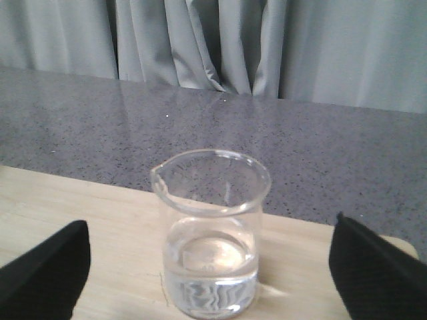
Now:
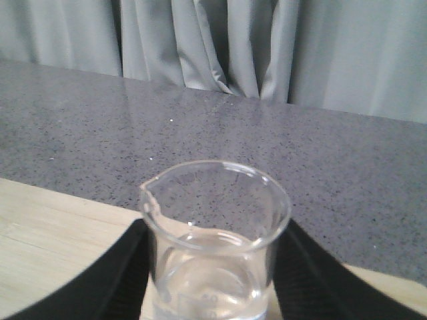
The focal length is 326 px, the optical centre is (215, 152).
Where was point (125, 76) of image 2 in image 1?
[121, 78]
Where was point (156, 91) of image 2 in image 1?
[151, 91]
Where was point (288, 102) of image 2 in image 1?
[279, 97]
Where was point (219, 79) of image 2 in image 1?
[212, 78]
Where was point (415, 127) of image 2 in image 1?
[401, 115]
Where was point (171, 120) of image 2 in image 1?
[167, 115]
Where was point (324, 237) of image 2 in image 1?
[314, 209]
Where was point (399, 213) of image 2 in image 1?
[385, 188]
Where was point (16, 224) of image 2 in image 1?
[24, 202]
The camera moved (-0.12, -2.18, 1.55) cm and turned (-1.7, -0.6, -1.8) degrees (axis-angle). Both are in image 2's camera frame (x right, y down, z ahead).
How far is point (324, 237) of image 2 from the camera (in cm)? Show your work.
Same point in image 1: (314, 209)
Lens distortion: small
Corrected for the turn = (314, 209) rotated by (1.7, 0.6, 1.8) degrees = (316, 202)
Disparity in y = 202 − 237 = -35 px
Pixels from centre = 202 − 152 = 50 px
Depth = (focal length × move down − pixels from centre × move ahead) / disparity = (326 × (-2.18) − 50 × 1.55) / (-35) = (-710.68 − 77.5) / (-35) = -788.18 / (-35) = 22.5 cm
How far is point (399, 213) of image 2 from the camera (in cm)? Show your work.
Same point in image 1: (385, 188)
Lens distortion: small
Corrected for the turn = (385, 188) rotated by (1.7, 0.6, 1.8) degrees = (388, 184)
Disparity in y = 184 − 213 = -29 px
Pixels from centre = 184 − 152 = 32 px
Depth = (focal length × move down − pixels from centre × move ahead) / disparity = (326 × (-2.18) − 32 × 1.55) / (-29) = (-710.68 − 49.6) / (-29) = -760.28 / (-29) = 26.2 cm
